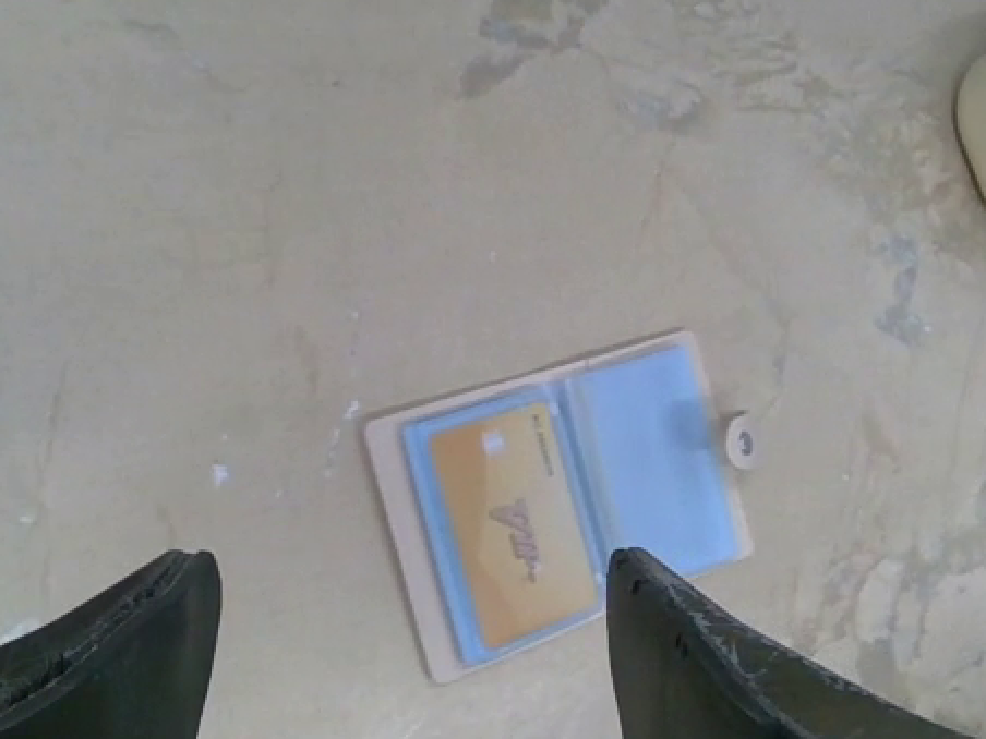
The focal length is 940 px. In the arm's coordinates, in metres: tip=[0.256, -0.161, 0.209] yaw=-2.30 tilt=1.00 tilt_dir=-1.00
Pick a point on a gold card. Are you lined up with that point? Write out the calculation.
Gold card: pixel (504, 491)
Spot straight below the gripper: (217, 545)
Offset right in the picture: about 0.111 m
Offset up in the picture: about 0.020 m
Picture right, in the arm's axes = (cos(yaw), sin(yaw)) = (cos(-2.30), sin(-2.30)) = (-0.666, -0.746)
Picture up, in the arm's axes = (-sin(yaw), cos(yaw)) = (0.746, -0.666)
Move = offset right * picture right + offset up * picture up = 0.111 * (-0.666, -0.746) + 0.020 * (0.746, -0.666) = (-0.059, -0.096) m
New position = tip + move = (0.256, -0.161) + (-0.059, -0.096) = (0.197, -0.257) m
Length of the move = sqrt((-0.059)^2 + (-0.096)^2) = 0.113 m
Lined up (within 0.02 m)? 0.113 >= 0.02, so no
